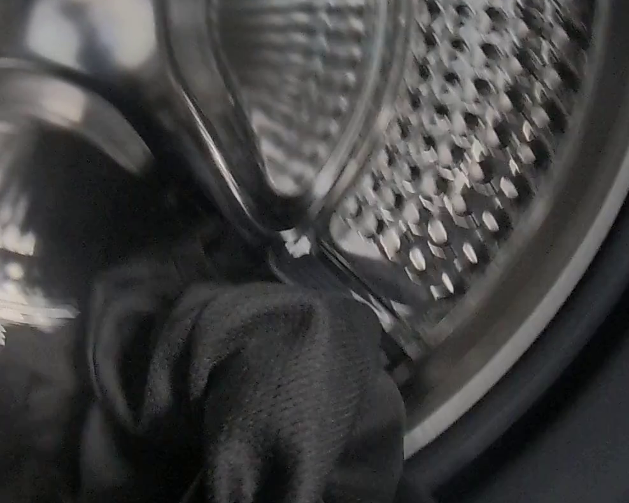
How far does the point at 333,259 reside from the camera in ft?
1.07

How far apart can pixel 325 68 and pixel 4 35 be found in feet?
0.82

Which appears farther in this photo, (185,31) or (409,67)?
(409,67)

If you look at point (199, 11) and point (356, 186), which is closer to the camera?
point (199, 11)

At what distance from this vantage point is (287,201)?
0.32 m

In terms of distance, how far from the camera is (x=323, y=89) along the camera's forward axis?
297 millimetres

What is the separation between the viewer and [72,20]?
0.14 metres

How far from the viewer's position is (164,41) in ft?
0.58

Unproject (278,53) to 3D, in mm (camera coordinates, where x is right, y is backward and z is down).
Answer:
(-24, -253, -164)

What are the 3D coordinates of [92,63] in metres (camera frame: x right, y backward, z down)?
(-0.129, -0.159, -0.120)

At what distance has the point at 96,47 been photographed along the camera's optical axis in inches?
6.07

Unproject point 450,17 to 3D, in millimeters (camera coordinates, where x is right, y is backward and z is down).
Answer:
(120, -242, -193)

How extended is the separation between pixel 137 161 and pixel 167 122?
1.42 inches

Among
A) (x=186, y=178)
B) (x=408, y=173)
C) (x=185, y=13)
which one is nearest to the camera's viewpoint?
(x=185, y=13)

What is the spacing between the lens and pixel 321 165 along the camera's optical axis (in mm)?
328

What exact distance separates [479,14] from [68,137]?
0.32 metres

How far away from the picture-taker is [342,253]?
12.68 inches

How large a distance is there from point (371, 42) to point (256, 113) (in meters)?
0.13

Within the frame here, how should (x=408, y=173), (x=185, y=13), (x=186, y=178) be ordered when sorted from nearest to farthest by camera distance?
(x=185, y=13), (x=186, y=178), (x=408, y=173)

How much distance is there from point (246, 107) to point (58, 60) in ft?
0.46

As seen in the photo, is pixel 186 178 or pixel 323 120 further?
pixel 323 120

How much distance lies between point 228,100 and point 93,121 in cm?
9.9

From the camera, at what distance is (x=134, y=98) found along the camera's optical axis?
188mm
